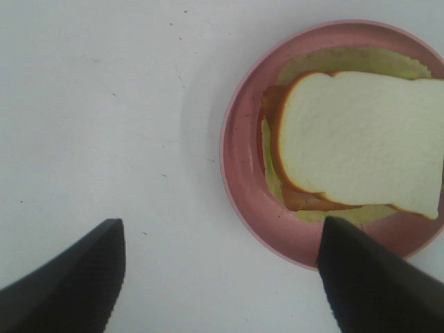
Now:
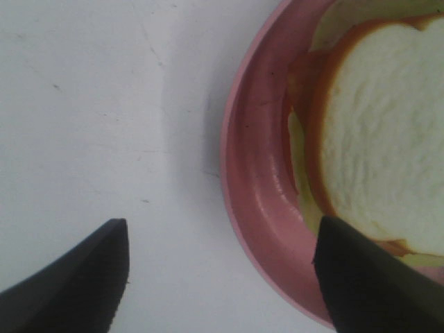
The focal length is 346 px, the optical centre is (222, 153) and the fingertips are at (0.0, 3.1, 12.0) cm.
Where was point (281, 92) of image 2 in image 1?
[258, 109]
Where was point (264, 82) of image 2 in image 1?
[248, 103]
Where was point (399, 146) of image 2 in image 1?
[321, 137]
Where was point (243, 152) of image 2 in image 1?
[232, 146]
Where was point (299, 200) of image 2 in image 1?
[266, 173]
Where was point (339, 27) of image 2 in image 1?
[292, 74]
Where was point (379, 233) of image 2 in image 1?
[310, 187]
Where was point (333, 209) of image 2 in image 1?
[285, 172]
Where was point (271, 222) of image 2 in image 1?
[248, 193]
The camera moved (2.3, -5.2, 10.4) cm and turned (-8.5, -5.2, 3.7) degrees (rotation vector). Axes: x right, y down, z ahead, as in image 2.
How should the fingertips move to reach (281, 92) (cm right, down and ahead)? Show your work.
In image 1: (258, 109)
Lens distortion: small
Corrected for the turn = (258, 109) rotated by (8.5, 5.2, -3.7) degrees = (287, 51)
Parallax in y = 51 − 92 = -41 px
Pixels from centre = 51 − 153 = -102 px
Depth = (focal length × move down − pixels from centre × move ahead) / parallax = (346 × (-5.2) − (-102) × 10.4) / (-41) = (-1799.2 − (-1060.8)) / (-41) = -738.4 / (-41) = 18.0 cm
Right of the camera = (x − centre x) × depth / focal length = (281 − 222) × 18.0 / 346 = 3.1 cm
Down from the camera = (y − centre y) × depth / focal length = (92 − 153) × 18.0 / 346 = -3.2 cm
From the fingertips = (right, down, depth) − fingertips = (3.1, -3.2, 18.0) − (0.0, 3.1, 12.0) = (3.1, -6.3, 6.0) cm
Between the fingers? no
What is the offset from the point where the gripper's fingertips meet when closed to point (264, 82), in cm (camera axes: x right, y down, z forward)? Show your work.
In image 1: (248, 103)
Lens distortion: small
Corrected for the turn = (248, 103) rotated by (8.5, 5.2, -3.7) degrees = (276, 45)
Parallax in y = 45 − 82 = -37 px
Pixels from centre = 45 − 153 = -108 px
Depth = (focal length × move down − pixels from centre × move ahead) / parallax = (346 × (-5.2) − (-108) × 10.4) / (-37) = (-1799.2 − (-1123.2)) / (-37) = -676 / (-37) = 18.3 cm
Right of the camera = (x − centre x) × depth / focal length = (264 − 222) × 18.3 / 346 = 2.2 cm
Down from the camera = (y − centre y) × depth / focal length = (82 − 153) × 18.3 / 346 = -3.8 cm
From the fingertips = (right, down, depth) − fingertips = (2.2, -3.8, 18.3) − (0.0, 3.1, 12.0) = (2.2, -6.9, 6.3) cm
Between the fingers? no
